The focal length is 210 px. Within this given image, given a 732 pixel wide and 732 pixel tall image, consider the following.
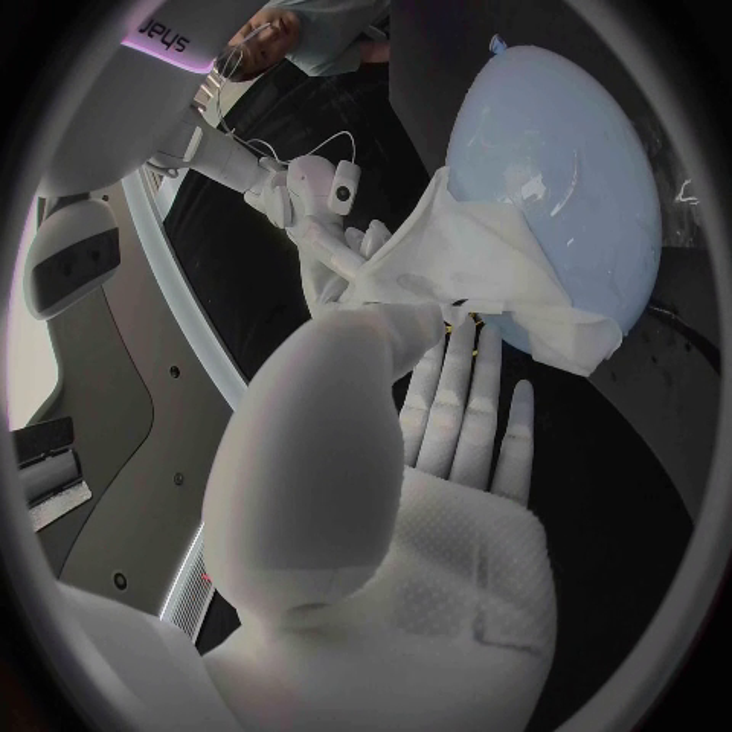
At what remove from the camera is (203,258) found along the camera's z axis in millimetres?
1128

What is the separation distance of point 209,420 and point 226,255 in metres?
0.926

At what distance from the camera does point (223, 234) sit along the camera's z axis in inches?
41.57

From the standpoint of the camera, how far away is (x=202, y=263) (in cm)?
114.4

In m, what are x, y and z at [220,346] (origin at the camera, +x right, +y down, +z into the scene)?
(-1.209, -0.127, 1.433)

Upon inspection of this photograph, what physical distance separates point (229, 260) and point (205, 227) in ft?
0.952

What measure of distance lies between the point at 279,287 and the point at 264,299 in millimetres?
150

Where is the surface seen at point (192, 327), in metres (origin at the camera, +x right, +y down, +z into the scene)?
(-1.326, -0.238, 1.220)

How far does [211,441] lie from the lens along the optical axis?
117.1 cm

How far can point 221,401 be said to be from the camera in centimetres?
135.4

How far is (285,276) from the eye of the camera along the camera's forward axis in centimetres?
115.8

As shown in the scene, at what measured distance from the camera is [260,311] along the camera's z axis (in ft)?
4.240

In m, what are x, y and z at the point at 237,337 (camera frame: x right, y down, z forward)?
(-1.033, -0.180, 1.431)

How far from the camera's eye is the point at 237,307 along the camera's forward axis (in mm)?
1296

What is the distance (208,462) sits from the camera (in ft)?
3.570
